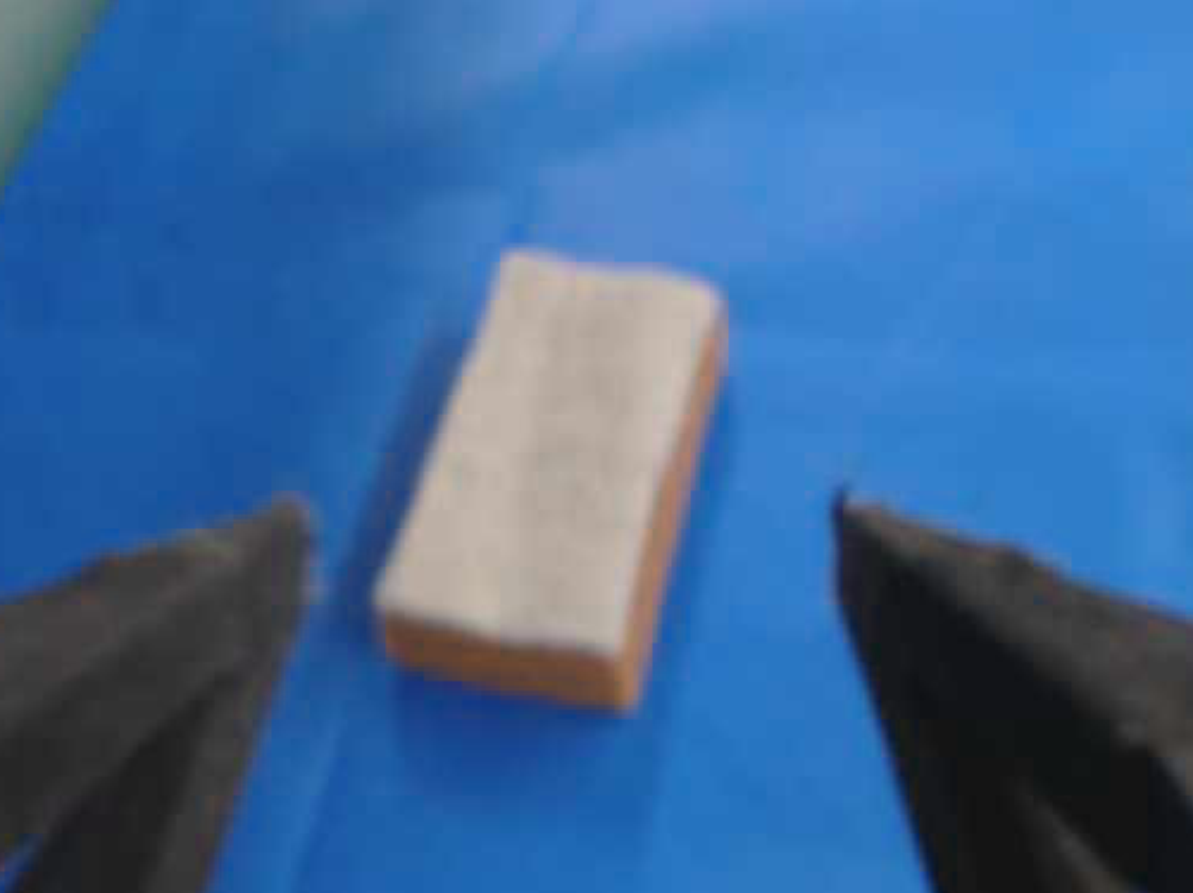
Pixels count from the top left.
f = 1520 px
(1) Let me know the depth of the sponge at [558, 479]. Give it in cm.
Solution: 33.7 cm
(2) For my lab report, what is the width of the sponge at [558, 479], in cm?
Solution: 6.3 cm
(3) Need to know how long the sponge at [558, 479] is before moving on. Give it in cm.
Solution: 10.8 cm
